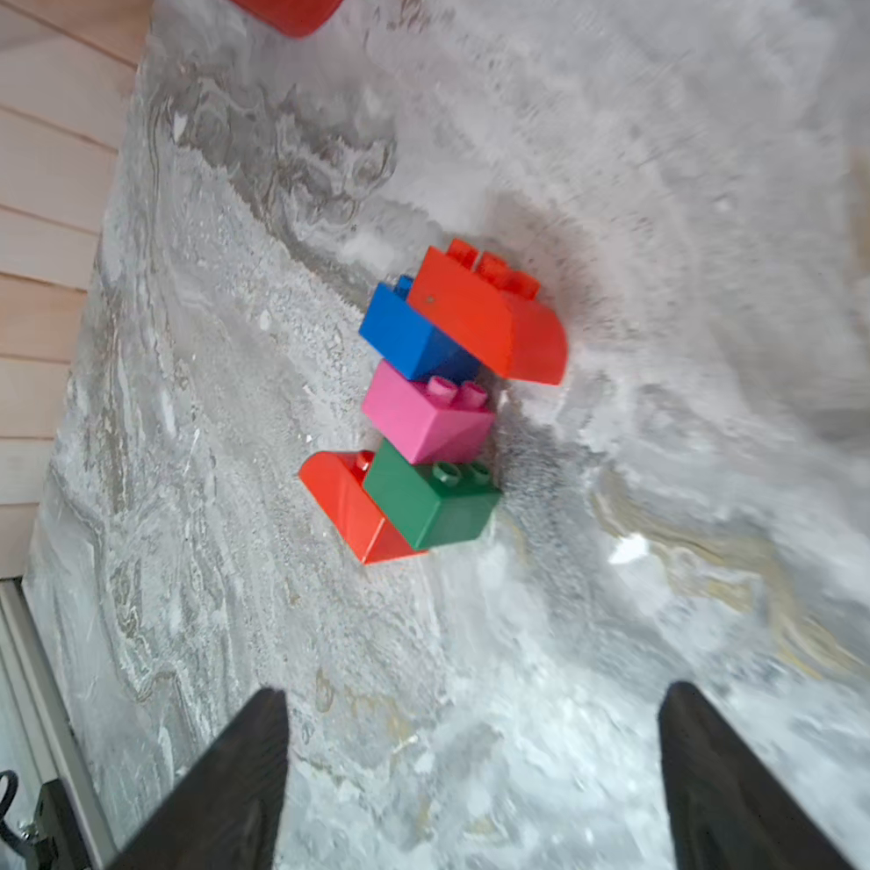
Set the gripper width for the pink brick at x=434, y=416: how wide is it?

2.5 cm

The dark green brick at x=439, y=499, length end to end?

4.2 cm

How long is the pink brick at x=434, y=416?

4.2 cm

